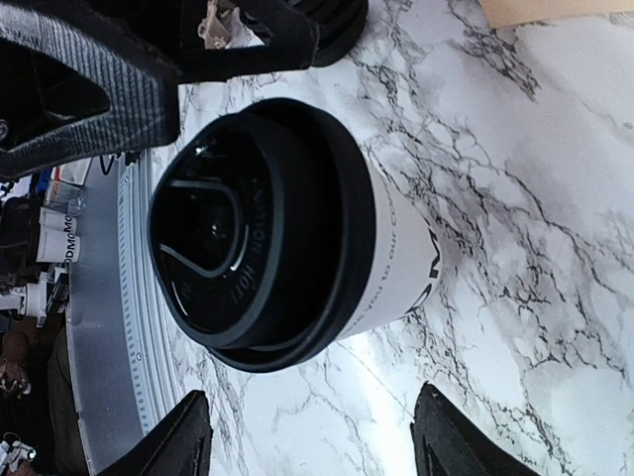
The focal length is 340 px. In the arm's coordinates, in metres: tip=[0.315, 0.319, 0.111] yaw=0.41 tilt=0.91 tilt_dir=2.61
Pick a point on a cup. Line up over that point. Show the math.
Cup: pixel (297, 228)
Going straight down, the gripper lands at: (423, 363)
Gap right in the image ≈ 0.014 m, ignoring height (the point only appears left of the landing spot because of the viewpoint)
Gap up in the image ≈ 0.049 m
Image right, in the arm's axes = (cos(yaw), sin(yaw)) = (cos(0.41), sin(0.41)) = (0.917, 0.399)
Image up, in the arm's axes = (-sin(yaw), cos(yaw)) = (-0.399, 0.917)
Move = gap right · image right + gap up · image up = 0.014 · (0.917, 0.399) + 0.049 · (-0.399, 0.917) = (-0.007, 0.051) m
Target = tip + move = (0.315, 0.319) + (-0.007, 0.051) = (0.308, 0.370) m
Length of the move = √((-0.007)² + 0.051²) = 0.051 m
Lined up already (within 0.02 m)? 0.051 ≥ 0.02, so no
